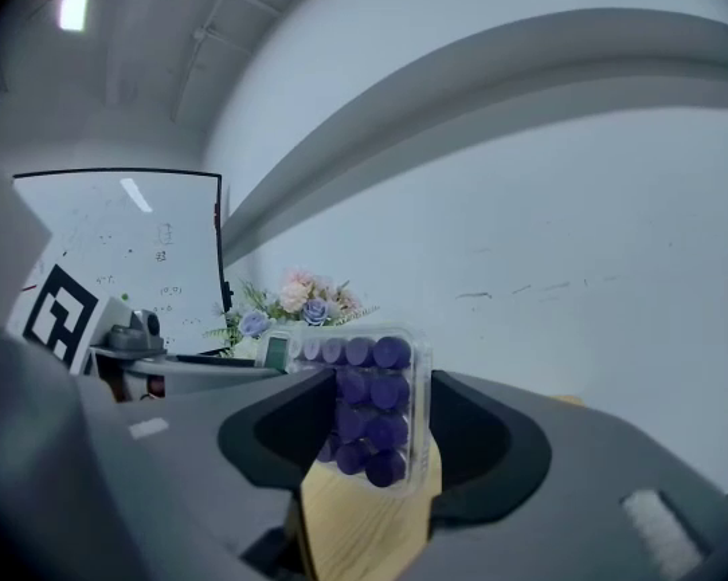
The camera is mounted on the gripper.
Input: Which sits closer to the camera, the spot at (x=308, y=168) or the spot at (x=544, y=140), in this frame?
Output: spot at (x=544, y=140)
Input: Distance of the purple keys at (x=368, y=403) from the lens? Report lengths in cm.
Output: 9.8
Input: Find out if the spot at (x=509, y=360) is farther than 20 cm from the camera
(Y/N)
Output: Y.
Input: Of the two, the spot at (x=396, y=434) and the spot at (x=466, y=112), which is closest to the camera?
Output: spot at (x=396, y=434)
